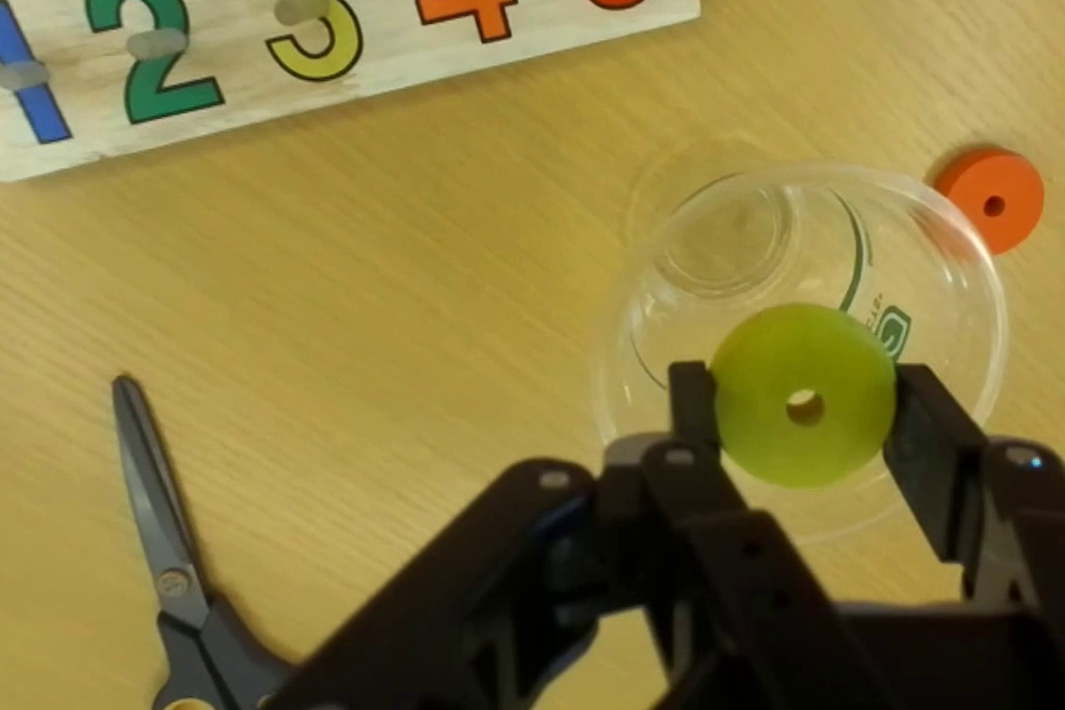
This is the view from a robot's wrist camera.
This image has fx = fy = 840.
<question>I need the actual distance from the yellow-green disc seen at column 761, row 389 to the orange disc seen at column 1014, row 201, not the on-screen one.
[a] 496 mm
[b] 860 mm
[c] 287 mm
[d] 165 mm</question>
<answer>[d]</answer>
